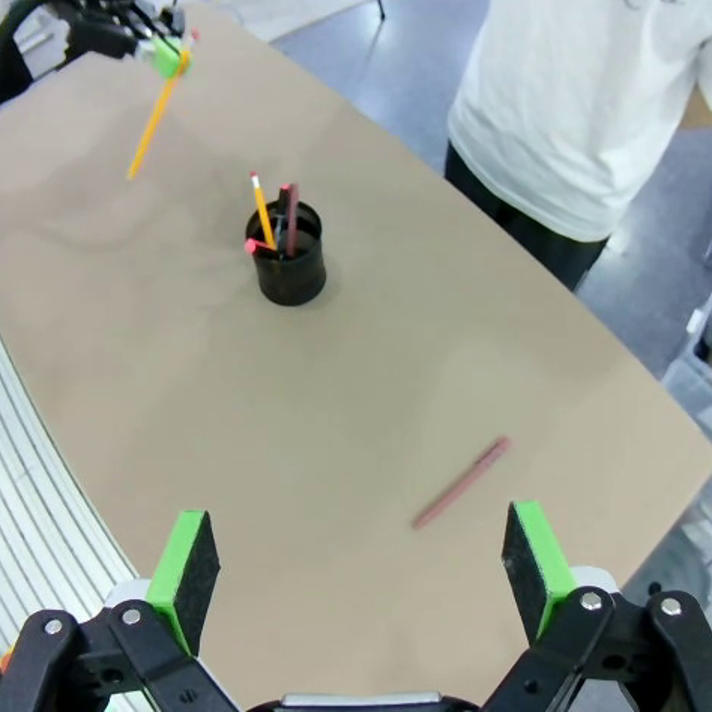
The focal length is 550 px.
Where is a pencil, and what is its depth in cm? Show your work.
Position in the image: (499, 448)
Opposite edges: (416, 528), (508, 439)
Apparent size = √((508 - 416)² + (528 - 439)²) = 128 px
True size ≈ 13.9 cm
Distance from the camera = focal length · true size / apparent size = 550 · 13.9 / 128 = 59.7 cm
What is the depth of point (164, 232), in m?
0.68
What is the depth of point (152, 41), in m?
0.39
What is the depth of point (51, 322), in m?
0.64
